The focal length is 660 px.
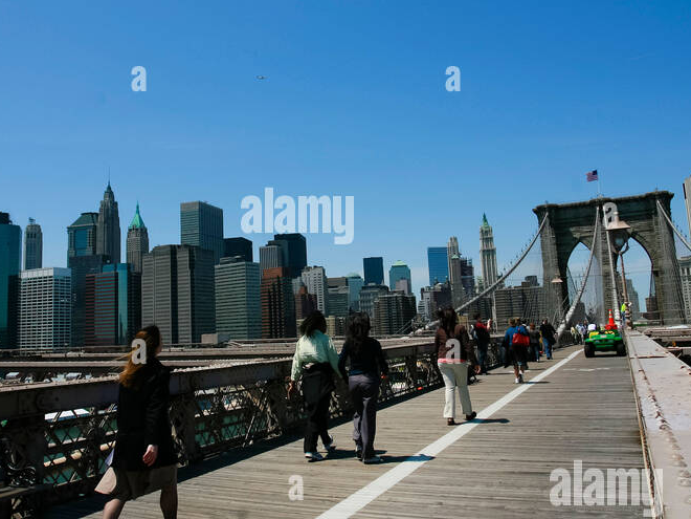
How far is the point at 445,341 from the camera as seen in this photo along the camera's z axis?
36.5 feet

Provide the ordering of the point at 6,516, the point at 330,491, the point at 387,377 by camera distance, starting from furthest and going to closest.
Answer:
the point at 387,377, the point at 330,491, the point at 6,516

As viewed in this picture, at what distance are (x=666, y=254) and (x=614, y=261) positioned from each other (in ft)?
106

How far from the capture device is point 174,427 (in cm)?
826

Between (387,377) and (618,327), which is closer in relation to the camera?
(387,377)

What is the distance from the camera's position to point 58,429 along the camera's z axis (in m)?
6.46

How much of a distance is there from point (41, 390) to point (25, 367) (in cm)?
852

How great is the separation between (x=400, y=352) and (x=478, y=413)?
4.54m

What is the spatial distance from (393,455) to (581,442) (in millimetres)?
2640

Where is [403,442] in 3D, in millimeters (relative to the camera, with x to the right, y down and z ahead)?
(813, 2646, 9492)

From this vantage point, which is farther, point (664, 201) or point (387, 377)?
point (664, 201)

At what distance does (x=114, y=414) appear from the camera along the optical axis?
269 inches

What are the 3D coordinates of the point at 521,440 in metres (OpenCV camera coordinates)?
(2.45, 2.56, 9.40)

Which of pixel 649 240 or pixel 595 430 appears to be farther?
pixel 649 240

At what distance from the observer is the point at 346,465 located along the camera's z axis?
7966mm

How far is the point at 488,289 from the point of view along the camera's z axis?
6609 centimetres

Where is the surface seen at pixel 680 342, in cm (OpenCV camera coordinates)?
(1417, 357, 2912)

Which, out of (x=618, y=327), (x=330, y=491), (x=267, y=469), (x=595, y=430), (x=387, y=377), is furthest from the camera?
(x=618, y=327)

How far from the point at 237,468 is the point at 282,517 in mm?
2432

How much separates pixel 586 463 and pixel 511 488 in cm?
148

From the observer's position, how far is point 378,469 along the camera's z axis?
302 inches

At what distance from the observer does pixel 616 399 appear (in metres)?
13.8

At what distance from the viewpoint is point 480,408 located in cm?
1332
